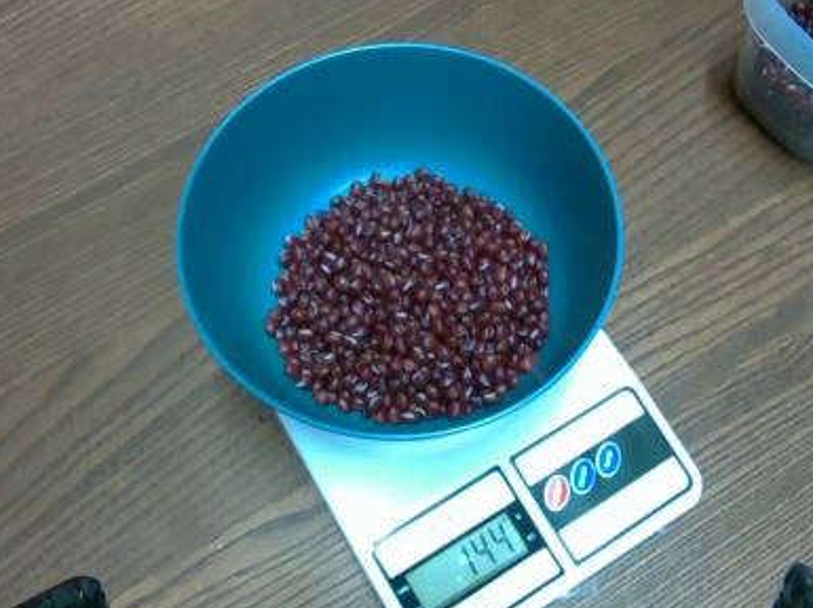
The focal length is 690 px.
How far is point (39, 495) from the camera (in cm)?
32.7
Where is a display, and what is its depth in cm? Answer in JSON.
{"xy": [469, 562], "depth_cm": 30.3}
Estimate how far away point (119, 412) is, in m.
0.34
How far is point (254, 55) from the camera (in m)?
0.41
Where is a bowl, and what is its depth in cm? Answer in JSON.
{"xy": [393, 108], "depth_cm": 30.9}
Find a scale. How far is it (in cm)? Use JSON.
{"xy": [486, 514], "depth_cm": 30.8}
